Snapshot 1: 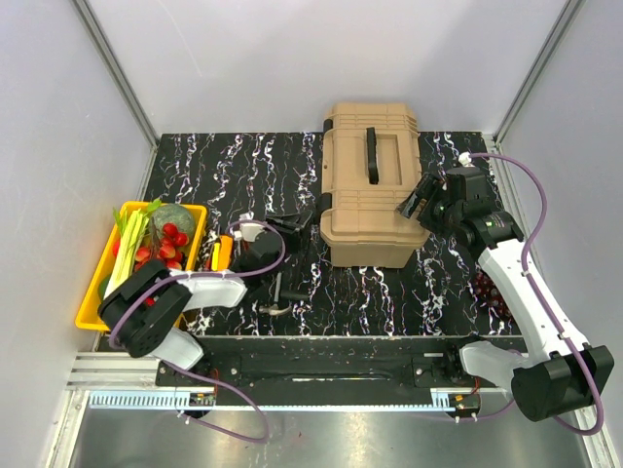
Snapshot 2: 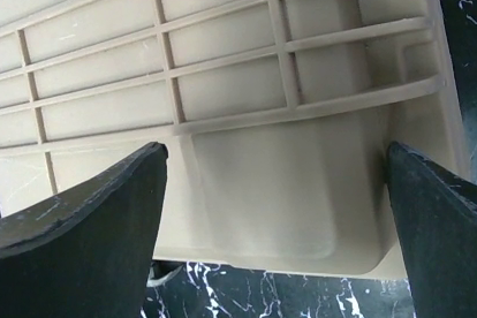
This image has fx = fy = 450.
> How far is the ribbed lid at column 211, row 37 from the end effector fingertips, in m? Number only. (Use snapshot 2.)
0.045
